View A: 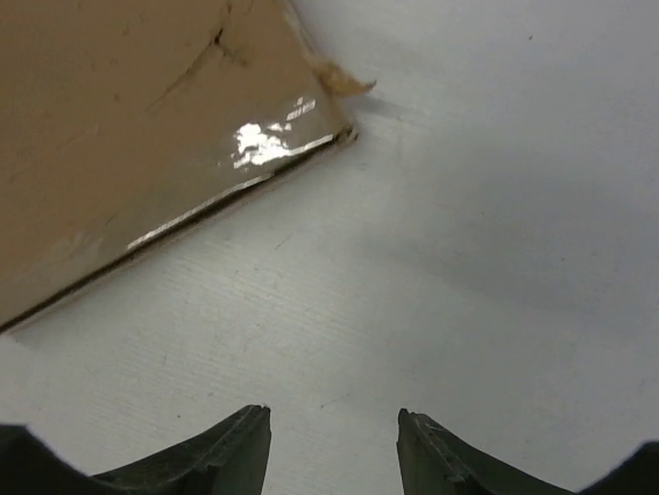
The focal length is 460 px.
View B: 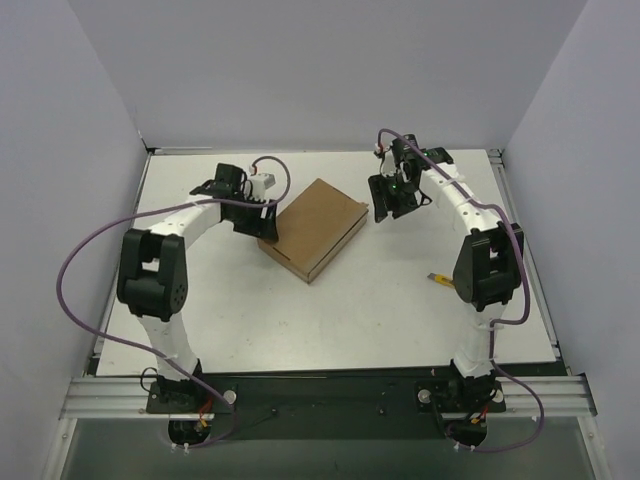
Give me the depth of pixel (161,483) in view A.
6.5 cm
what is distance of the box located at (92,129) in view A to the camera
22.7 cm
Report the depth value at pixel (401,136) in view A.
22.2 cm
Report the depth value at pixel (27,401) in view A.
31.4 cm
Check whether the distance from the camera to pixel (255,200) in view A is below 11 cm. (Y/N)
N
